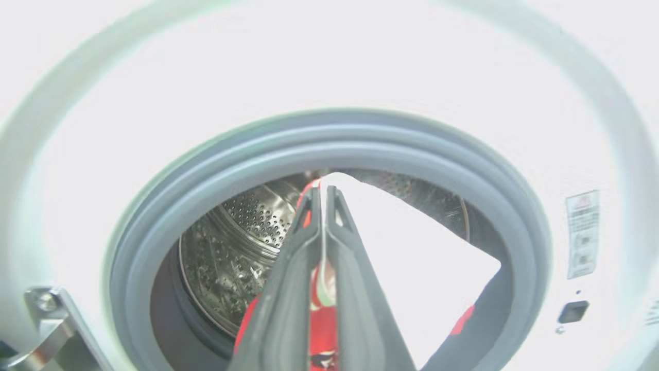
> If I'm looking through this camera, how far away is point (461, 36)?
12.8 cm
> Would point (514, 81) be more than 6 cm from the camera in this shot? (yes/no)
yes
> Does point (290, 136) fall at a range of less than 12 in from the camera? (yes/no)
yes
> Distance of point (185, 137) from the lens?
14.8 cm
